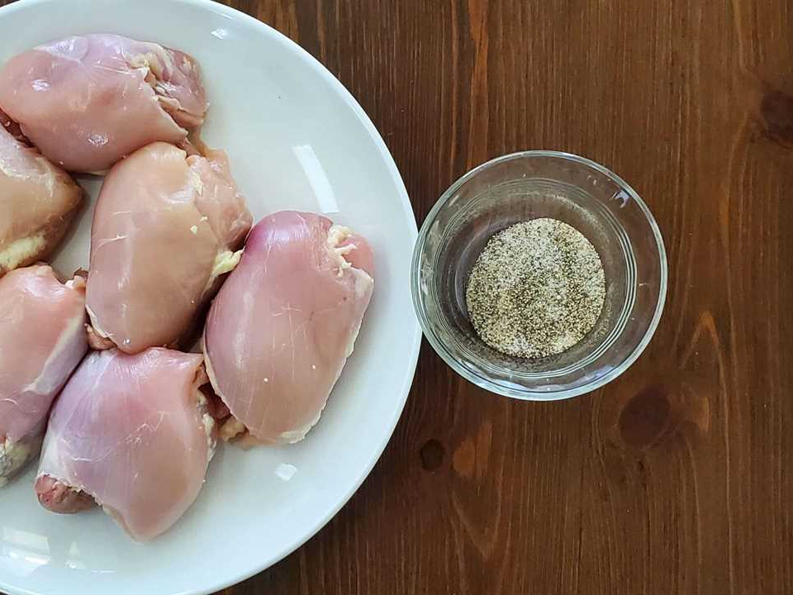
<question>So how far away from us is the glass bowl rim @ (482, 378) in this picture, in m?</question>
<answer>0.38 m.</answer>
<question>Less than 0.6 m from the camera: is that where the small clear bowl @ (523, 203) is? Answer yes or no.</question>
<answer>Yes.</answer>
